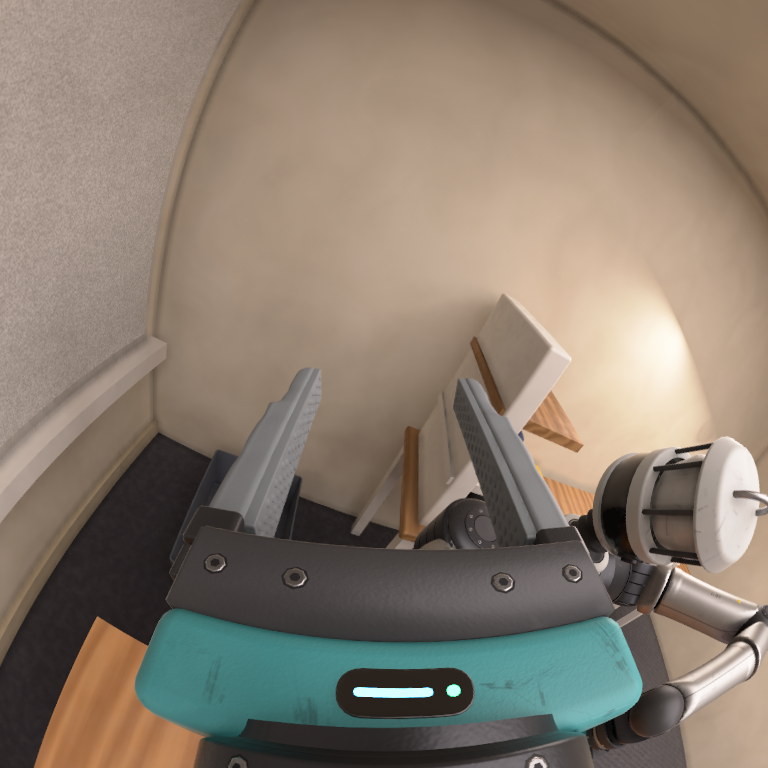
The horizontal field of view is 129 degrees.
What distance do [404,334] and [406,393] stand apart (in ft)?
0.854

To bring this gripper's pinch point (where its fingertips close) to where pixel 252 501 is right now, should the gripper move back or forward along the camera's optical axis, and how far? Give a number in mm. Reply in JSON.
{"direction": "back", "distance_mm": 88}

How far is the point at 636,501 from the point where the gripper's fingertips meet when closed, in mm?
299

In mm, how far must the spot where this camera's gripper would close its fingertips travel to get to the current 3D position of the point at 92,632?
661

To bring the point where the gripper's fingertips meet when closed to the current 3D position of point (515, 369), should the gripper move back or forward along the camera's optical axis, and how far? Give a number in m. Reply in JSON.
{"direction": "forward", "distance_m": 0.642}

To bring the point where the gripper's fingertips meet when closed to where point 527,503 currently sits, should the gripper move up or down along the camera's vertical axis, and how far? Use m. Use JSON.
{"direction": "down", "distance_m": 0.031}

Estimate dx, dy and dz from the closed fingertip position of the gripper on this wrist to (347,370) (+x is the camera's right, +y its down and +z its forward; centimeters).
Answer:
(-15.0, -5.7, 121.0)

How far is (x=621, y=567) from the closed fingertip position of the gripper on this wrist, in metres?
0.481

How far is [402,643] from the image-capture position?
4.2 centimetres

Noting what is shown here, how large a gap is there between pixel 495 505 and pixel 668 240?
5.052ft

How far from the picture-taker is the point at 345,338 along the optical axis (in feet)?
4.296

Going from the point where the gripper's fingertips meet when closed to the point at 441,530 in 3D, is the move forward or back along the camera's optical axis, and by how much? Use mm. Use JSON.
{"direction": "forward", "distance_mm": 181}

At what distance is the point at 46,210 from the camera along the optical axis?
45.1cm

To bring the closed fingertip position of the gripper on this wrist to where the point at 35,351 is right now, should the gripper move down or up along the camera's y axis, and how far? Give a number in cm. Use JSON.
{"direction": "up", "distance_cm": 9.2}

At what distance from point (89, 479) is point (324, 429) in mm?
1164

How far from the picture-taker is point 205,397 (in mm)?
1513

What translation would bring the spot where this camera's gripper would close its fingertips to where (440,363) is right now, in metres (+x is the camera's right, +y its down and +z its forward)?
(0.220, -0.083, 1.162)

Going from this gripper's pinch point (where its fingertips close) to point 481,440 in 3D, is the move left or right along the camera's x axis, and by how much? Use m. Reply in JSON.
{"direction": "right", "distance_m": 0.033}

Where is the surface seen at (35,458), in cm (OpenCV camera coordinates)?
(-100.0, 21.4, 59.8)

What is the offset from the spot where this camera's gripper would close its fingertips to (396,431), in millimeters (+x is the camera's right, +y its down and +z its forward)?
(53, 209, 1344)
